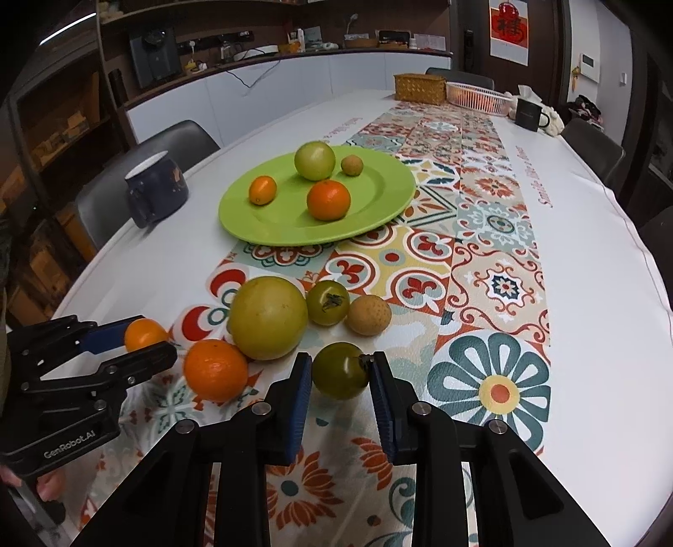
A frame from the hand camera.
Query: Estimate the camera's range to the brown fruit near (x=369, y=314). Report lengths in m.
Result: 0.153 m
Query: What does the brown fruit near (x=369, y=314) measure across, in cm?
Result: 2.7 cm
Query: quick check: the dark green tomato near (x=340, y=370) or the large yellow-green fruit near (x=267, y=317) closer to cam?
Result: The dark green tomato
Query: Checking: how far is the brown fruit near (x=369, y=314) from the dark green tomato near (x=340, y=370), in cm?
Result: 5.1 cm
